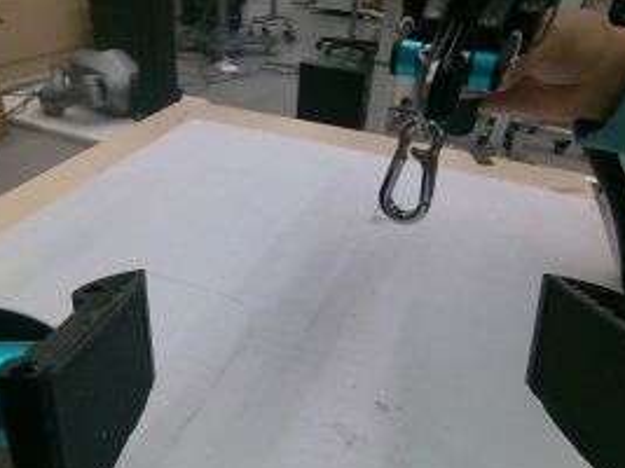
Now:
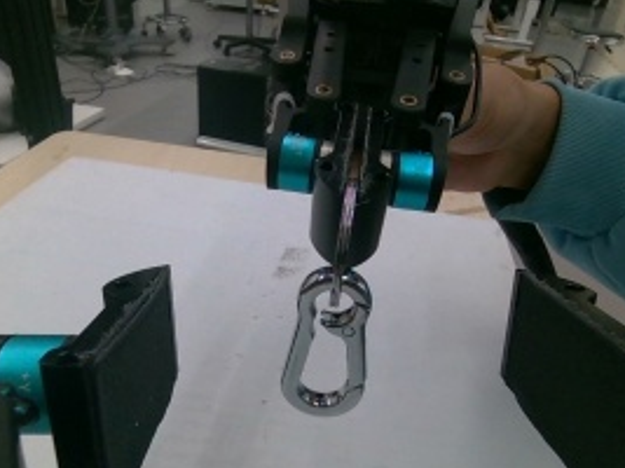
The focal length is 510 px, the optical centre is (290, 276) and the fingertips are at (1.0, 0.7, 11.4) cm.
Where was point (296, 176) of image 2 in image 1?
[407, 65]
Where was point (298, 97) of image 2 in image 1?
[416, 18]
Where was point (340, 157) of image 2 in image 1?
[435, 48]
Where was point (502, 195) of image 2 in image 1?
[584, 125]
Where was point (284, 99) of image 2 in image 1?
[407, 21]
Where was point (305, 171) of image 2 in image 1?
[413, 62]
